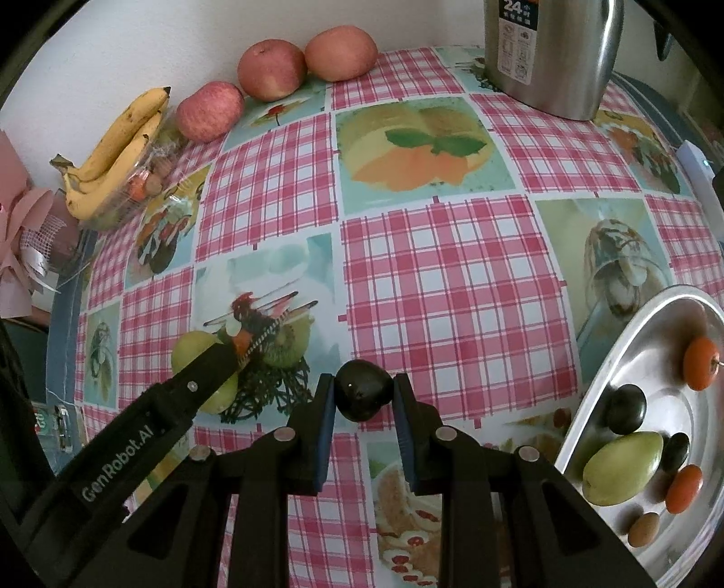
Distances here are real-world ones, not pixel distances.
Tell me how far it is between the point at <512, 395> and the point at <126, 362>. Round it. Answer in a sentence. distance from the point at <512, 395> to the point at <126, 362> is roughly 31 cm
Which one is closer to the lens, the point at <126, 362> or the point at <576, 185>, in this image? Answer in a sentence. Of the point at <126, 362> and the point at <576, 185>, the camera is closer to the point at <576, 185>.
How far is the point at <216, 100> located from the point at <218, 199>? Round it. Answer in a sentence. Taking depth into account, the point at <216, 100> and the point at <218, 199> are 12 cm apart.
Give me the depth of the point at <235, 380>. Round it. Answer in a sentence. In this image, the depth of the point at <235, 380> is roughly 14 cm.
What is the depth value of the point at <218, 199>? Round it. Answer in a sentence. The distance between the lens and the point at <218, 199> is 20 cm.
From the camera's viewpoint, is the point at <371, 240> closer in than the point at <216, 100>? yes
